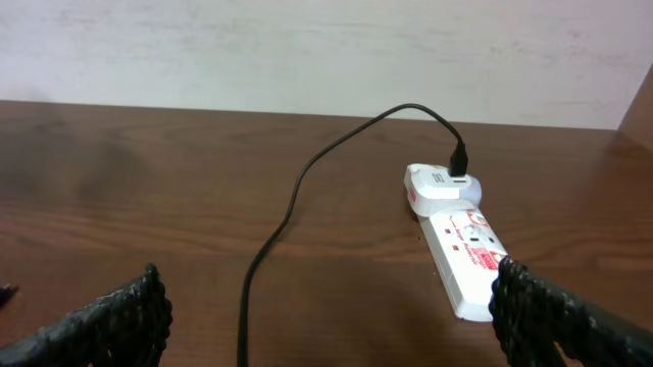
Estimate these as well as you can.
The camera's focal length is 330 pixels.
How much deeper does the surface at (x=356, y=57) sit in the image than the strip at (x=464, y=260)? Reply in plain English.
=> The gap is 271 mm.
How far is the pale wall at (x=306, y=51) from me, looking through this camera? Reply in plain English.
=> The camera is 548 mm from the pale wall at (x=306, y=51).
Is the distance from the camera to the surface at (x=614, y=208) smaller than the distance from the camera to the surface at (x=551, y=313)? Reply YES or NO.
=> NO
